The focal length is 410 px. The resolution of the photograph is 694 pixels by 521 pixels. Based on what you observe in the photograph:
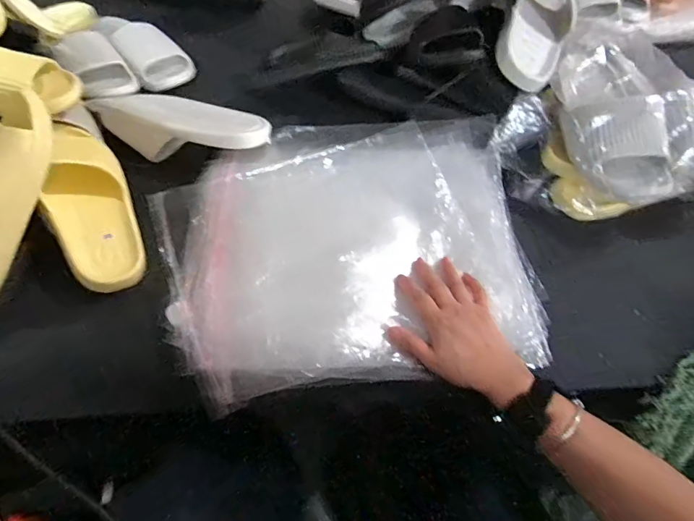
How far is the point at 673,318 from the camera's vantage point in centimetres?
49.5

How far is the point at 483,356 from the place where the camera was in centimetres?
43.2

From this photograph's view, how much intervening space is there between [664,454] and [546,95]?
481 millimetres

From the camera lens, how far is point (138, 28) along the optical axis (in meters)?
0.715

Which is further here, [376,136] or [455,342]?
[376,136]

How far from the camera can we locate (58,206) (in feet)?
1.607

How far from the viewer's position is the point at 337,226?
54.2 centimetres

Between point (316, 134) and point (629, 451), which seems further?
point (316, 134)

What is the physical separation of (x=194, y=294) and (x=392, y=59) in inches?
18.43

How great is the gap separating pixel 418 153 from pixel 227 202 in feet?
0.910

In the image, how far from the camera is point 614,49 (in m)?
0.617

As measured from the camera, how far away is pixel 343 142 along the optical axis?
0.597 meters

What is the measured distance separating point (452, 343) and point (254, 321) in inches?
8.78

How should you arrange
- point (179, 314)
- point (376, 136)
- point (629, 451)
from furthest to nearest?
point (376, 136) > point (179, 314) > point (629, 451)

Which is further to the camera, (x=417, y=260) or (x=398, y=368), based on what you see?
(x=417, y=260)

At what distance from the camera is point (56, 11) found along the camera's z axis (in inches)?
30.43

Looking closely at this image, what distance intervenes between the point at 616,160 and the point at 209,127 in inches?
22.24

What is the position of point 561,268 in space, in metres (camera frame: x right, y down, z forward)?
(0.290, 0.010, 0.550)

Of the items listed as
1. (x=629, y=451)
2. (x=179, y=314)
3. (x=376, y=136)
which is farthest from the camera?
(x=376, y=136)

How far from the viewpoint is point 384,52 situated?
2.115 ft

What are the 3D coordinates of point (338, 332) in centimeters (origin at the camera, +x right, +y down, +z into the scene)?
(-1.0, 8.3, 46.9)

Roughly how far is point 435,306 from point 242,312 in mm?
223

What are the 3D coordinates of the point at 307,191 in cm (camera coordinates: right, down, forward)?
(-5.4, -9.4, 55.4)
